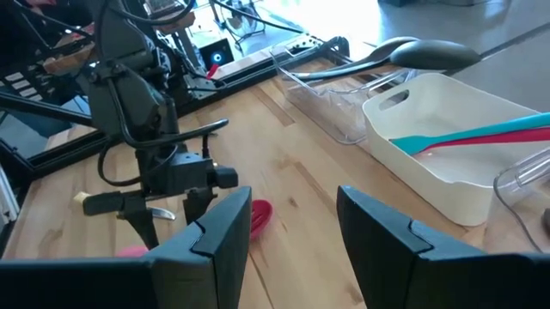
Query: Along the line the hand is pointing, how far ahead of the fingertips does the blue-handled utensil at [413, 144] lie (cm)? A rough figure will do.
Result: Roughly 27 cm
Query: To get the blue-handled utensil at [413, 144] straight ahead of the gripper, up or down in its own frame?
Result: Down
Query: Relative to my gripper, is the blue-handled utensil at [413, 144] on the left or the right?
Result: Right
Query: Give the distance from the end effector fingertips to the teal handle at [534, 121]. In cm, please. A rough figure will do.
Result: Roughly 34 cm
